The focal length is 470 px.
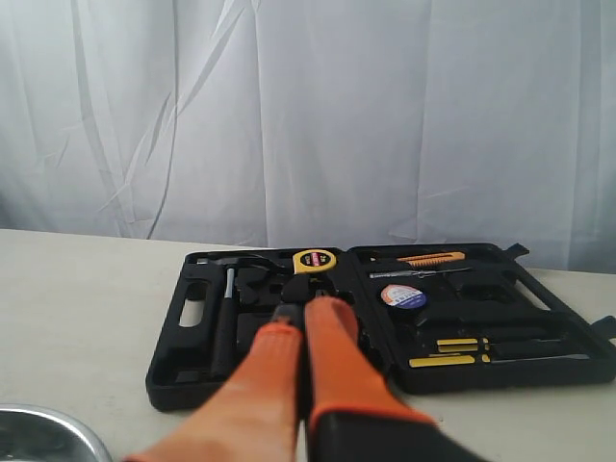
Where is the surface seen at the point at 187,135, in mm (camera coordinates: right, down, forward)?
(-192, -121, 763)

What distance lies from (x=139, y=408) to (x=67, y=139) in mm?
555

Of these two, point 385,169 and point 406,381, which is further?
point 385,169

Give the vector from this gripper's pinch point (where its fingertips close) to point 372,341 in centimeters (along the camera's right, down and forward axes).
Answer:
(6.3, 9.4, 33.7)

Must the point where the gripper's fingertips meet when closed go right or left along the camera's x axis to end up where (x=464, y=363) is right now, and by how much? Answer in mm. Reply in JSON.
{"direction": "right", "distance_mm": 143}

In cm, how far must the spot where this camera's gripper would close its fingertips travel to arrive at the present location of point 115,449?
33.6

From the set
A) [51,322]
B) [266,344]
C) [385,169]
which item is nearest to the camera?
[266,344]

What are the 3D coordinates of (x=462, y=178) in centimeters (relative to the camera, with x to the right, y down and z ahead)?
(22.7, -4.7, 69.4)

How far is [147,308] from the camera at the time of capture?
1.881ft

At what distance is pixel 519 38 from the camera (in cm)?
61.7

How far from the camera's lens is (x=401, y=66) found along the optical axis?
0.659 metres

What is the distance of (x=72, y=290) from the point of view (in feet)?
2.022

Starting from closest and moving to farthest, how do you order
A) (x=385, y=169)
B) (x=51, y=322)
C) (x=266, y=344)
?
(x=266, y=344) → (x=51, y=322) → (x=385, y=169)

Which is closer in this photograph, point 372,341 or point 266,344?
point 266,344

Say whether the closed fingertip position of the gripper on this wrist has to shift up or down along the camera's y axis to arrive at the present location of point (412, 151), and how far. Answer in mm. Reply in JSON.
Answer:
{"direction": "up", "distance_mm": 118}

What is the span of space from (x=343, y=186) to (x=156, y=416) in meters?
0.431

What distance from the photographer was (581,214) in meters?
0.676

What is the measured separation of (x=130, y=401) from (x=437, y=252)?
1.390ft

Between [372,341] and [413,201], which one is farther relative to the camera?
[413,201]

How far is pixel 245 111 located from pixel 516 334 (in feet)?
1.575

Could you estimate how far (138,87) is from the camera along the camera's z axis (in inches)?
29.58

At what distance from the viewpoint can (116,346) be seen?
0.503m

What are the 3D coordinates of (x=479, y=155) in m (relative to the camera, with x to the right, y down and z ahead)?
(0.246, -0.078, 0.678)

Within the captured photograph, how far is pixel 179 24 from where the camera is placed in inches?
27.66

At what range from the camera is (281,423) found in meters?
0.067

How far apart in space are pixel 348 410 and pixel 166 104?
0.745 metres
